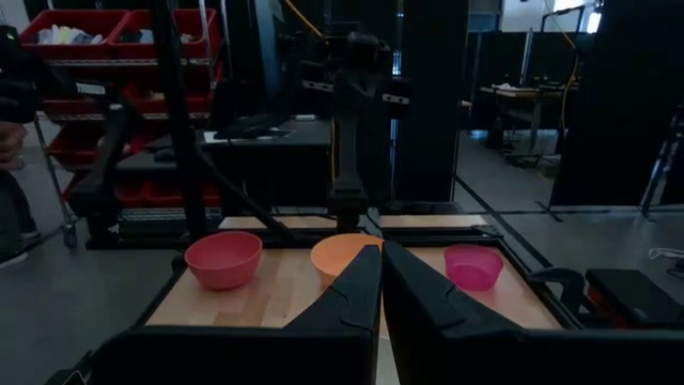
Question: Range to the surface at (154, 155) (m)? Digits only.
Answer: 1.239

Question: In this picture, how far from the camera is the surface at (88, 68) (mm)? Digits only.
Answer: 2118

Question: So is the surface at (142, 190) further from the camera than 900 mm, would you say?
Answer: yep

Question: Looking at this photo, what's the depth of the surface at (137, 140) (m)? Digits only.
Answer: 2.316

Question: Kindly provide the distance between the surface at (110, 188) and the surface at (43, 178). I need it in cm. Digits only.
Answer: 228.4

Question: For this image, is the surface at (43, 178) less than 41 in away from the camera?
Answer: nope

